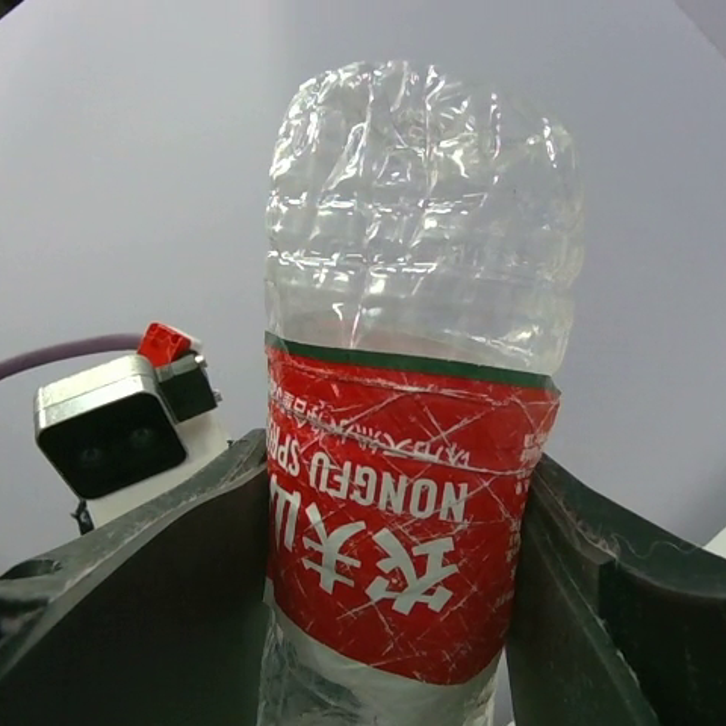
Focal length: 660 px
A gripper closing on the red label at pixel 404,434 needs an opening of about 3.9 cm.
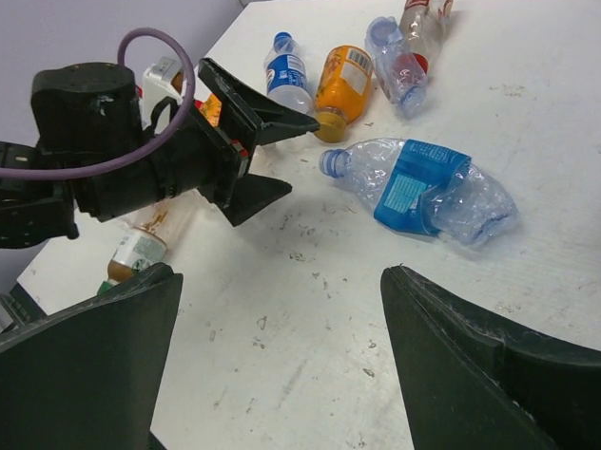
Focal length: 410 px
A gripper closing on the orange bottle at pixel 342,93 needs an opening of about 6.1 cm.
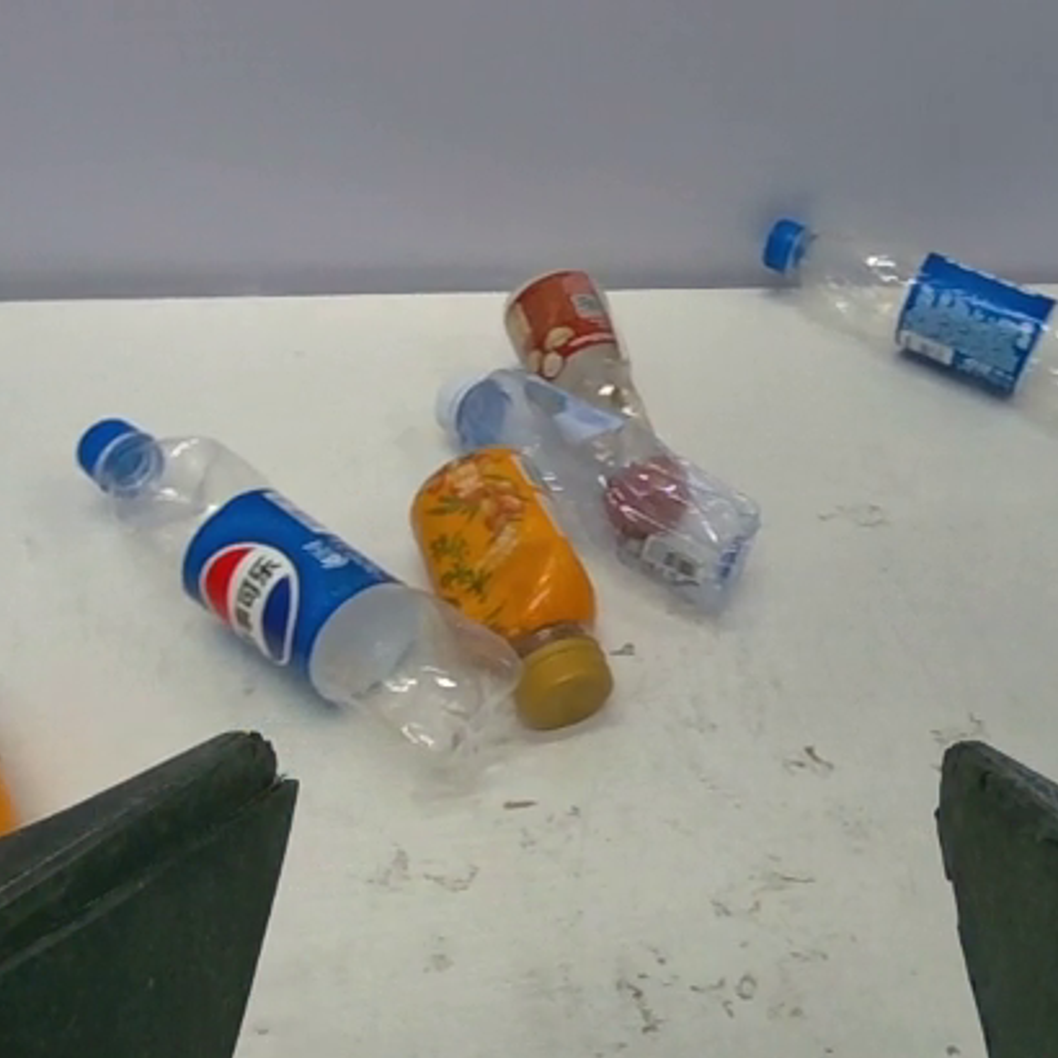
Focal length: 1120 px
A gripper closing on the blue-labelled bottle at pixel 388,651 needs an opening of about 5.2 cm.
